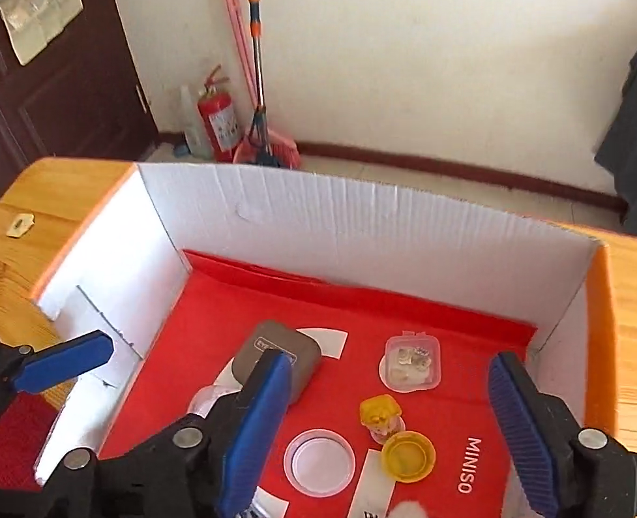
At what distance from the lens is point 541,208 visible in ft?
4.01

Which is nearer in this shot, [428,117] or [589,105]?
[589,105]

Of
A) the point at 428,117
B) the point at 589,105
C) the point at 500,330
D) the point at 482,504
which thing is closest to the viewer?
the point at 482,504

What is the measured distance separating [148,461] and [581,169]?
144.2 cm

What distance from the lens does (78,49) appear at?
1.16m

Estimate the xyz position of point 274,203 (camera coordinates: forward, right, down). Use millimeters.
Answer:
(229, -25, -31)

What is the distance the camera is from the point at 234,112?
144.5 centimetres

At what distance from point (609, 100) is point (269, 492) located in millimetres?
1283

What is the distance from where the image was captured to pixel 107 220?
0.23 m

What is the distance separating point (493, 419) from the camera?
0.688ft

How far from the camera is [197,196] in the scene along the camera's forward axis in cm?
24.6

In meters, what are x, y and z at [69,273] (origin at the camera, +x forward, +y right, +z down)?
(0.201, -0.145, 0.008)

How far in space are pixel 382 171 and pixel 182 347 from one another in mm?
1243

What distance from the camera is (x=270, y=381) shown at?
0.10 meters

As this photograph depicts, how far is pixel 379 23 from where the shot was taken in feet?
3.35

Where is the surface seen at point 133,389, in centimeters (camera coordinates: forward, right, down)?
(25.7, -13.5, 9.1)

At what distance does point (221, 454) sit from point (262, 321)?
0.19 m

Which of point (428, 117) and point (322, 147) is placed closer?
point (428, 117)

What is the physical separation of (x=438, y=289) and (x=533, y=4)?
3.344ft

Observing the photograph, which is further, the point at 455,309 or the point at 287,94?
the point at 287,94

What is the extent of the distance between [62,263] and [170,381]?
11.0 cm

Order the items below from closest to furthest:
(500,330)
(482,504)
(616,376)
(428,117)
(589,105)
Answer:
1. (616,376)
2. (482,504)
3. (500,330)
4. (589,105)
5. (428,117)

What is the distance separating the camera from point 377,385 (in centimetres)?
24.0
